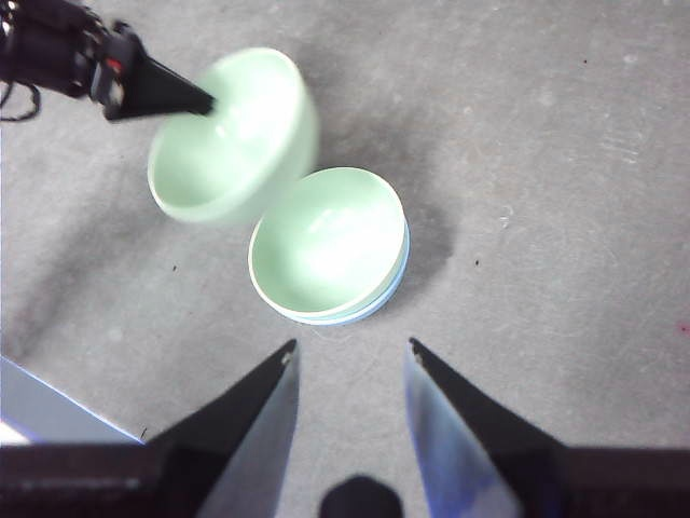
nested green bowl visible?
Yep.
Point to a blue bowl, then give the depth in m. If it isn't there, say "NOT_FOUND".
<394, 285>, 0.380 m
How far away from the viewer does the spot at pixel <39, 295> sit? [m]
I'd say 0.529 m.
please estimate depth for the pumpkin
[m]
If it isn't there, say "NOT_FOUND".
NOT_FOUND
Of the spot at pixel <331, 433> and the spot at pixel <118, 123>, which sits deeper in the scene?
The more distant is the spot at pixel <118, 123>.
